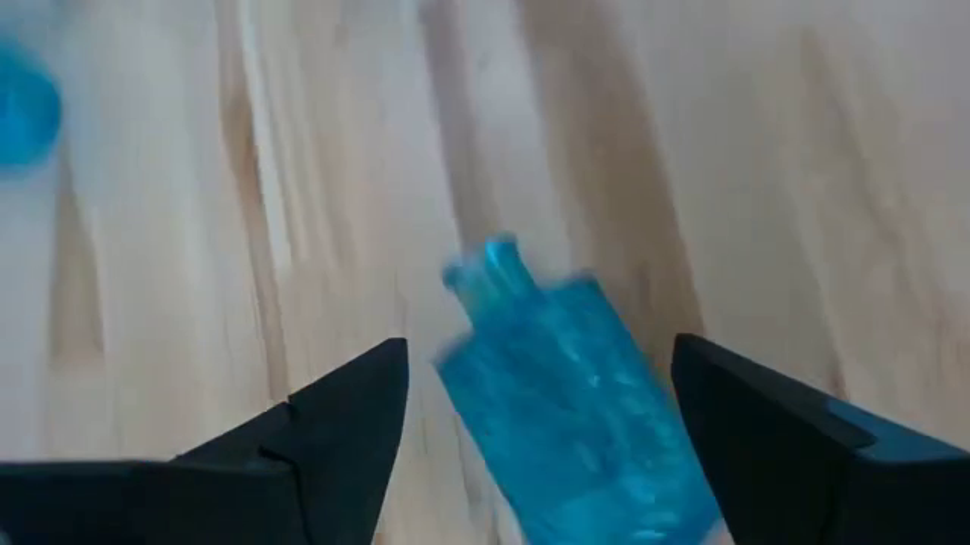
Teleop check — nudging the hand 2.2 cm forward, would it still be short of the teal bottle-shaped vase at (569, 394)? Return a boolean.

True

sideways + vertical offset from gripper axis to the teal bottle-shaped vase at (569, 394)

Right: 1.4 cm, down: 3.8 cm

